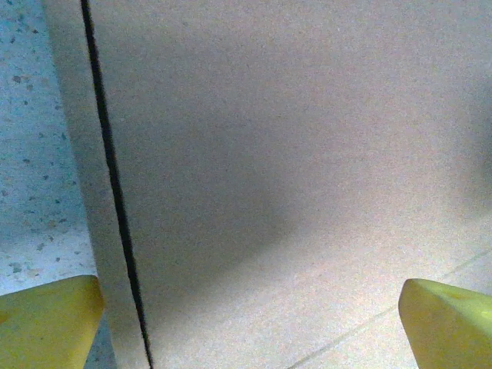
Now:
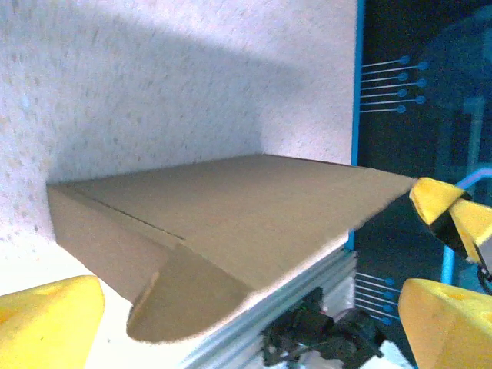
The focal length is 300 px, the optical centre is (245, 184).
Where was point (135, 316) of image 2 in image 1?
moved
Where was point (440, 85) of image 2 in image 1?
out of view
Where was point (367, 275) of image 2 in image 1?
out of view
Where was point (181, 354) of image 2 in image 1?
out of view
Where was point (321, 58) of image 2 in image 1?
out of view
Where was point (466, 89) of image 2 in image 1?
out of view
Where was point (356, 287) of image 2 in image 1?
out of view
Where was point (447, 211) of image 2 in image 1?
out of view
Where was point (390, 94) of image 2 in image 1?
out of view
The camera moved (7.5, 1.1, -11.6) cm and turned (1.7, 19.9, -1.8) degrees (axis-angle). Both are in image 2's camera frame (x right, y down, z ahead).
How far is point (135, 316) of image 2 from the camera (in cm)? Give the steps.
In image 1: it moved, so can't triangulate
Depth by eye ~ 12.4 cm
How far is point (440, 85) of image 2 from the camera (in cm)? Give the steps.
In image 1: out of view, so can't triangulate
Depth by eye ~ 63.7 cm
